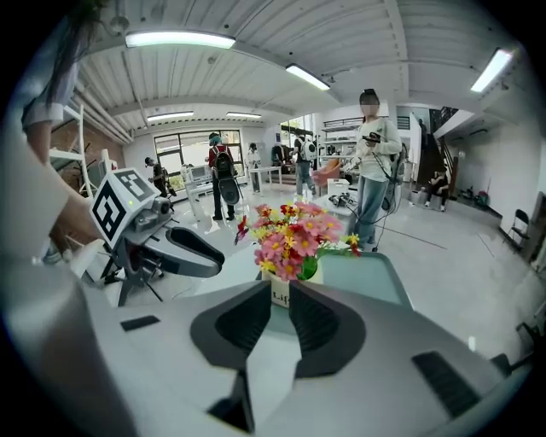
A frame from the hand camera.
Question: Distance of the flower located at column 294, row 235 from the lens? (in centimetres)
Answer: approximately 17cm

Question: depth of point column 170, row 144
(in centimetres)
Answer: approximately 326cm

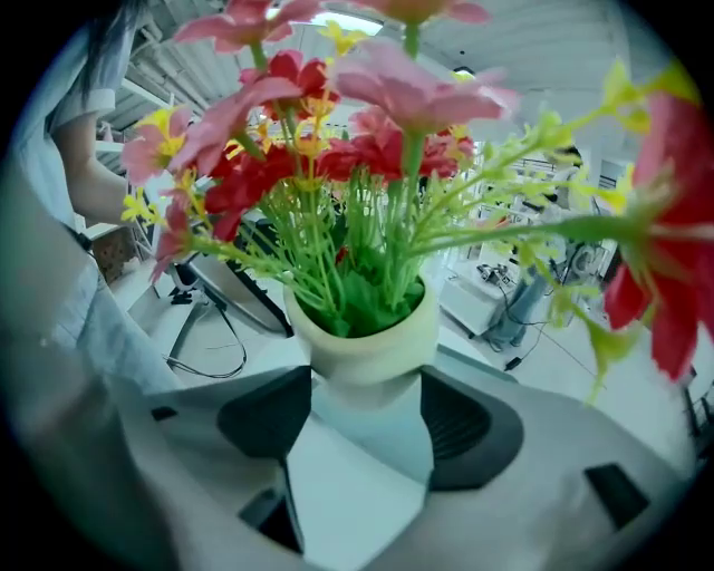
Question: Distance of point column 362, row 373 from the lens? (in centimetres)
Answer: approximately 8cm

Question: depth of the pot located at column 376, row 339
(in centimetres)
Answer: approximately 7cm

